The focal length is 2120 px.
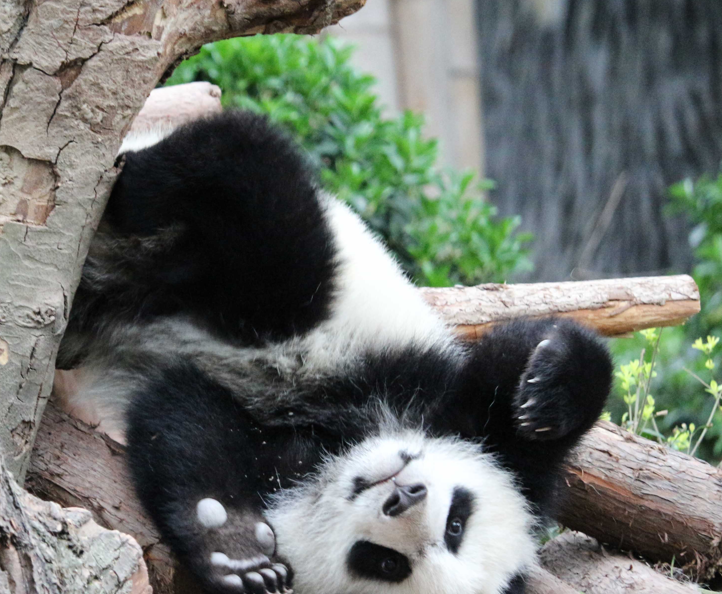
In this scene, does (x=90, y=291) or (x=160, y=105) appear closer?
(x=90, y=291)

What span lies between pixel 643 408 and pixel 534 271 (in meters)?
7.92

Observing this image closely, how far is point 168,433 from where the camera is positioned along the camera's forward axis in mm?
4859

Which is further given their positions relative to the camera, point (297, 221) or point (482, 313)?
point (482, 313)

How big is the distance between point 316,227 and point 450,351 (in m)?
0.68

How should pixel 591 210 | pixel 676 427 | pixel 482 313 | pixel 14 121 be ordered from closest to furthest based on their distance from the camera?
pixel 14 121 < pixel 482 313 < pixel 676 427 < pixel 591 210

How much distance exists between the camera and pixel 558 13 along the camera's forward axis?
14687mm

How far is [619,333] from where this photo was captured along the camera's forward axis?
21.0ft

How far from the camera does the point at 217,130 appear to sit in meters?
4.76

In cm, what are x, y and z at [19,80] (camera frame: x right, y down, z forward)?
(-66, -42, 409)

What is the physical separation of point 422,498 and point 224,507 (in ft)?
1.46

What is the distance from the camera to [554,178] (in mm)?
14951

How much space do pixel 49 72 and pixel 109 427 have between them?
1.69m

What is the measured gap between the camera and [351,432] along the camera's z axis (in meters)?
5.14

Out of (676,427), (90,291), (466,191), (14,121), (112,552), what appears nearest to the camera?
(112,552)

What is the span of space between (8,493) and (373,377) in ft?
6.79

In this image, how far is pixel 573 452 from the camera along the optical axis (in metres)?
5.53

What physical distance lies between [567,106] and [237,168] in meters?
10.4

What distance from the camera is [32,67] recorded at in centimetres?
408

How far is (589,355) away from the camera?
5.15 m

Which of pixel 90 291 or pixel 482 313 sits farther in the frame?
pixel 482 313

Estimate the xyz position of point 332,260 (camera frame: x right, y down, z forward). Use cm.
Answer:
(-7, -9, 501)

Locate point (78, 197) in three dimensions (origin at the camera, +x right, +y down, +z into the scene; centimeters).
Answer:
(-58, -20, 432)
